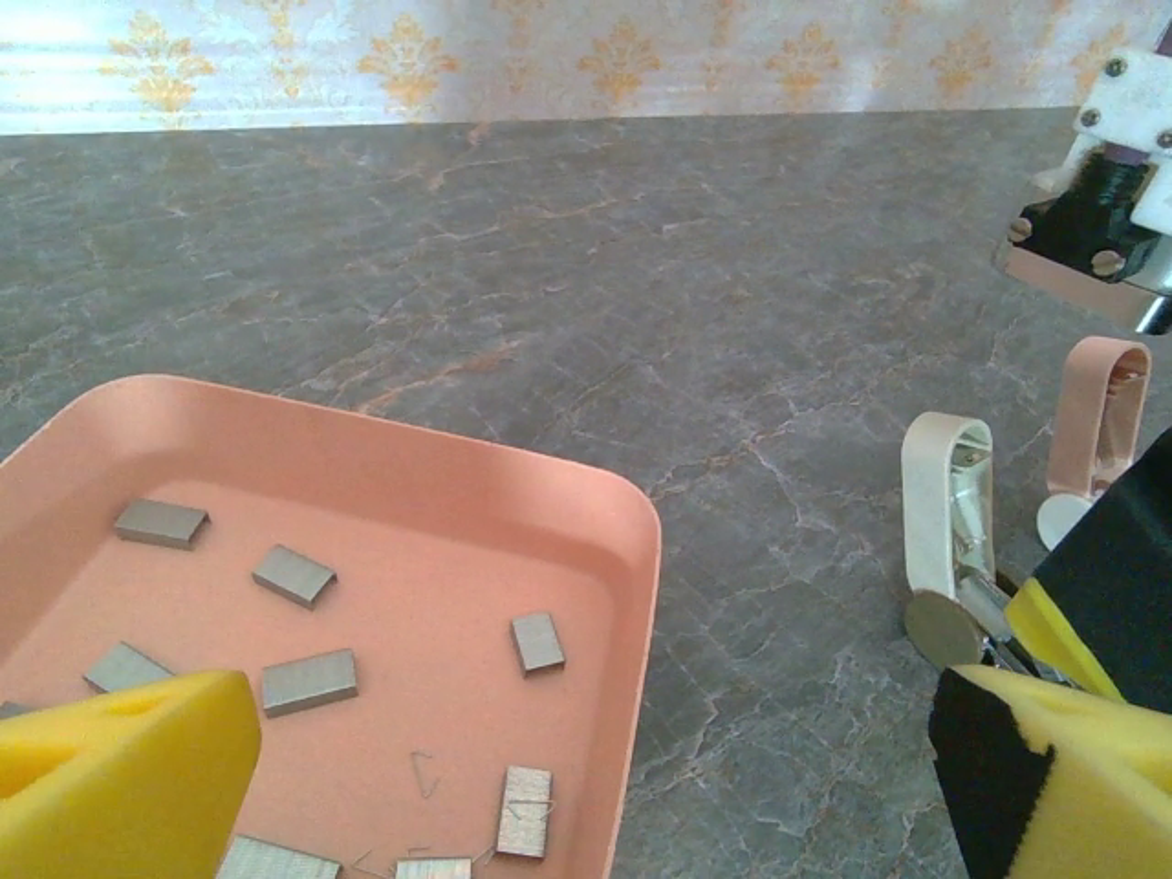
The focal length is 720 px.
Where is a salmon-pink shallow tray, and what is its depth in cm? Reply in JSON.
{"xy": [449, 535], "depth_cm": 24.1}
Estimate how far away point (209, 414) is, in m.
0.229
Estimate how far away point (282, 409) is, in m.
0.222
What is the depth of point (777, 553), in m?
0.254
